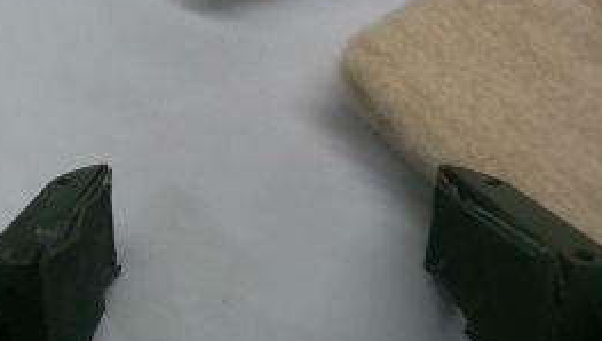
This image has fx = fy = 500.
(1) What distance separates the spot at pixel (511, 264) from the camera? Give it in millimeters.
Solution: 74 mm
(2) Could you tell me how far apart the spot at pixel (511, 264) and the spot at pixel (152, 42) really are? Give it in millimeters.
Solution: 107 mm
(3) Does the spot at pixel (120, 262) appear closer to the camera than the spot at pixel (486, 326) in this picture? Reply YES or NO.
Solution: NO
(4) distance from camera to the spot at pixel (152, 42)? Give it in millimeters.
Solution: 136 mm
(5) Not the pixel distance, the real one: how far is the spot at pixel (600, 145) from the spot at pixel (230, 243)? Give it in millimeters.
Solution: 80 mm
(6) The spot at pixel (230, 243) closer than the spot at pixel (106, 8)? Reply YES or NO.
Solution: YES
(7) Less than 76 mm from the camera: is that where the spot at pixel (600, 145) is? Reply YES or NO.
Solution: NO
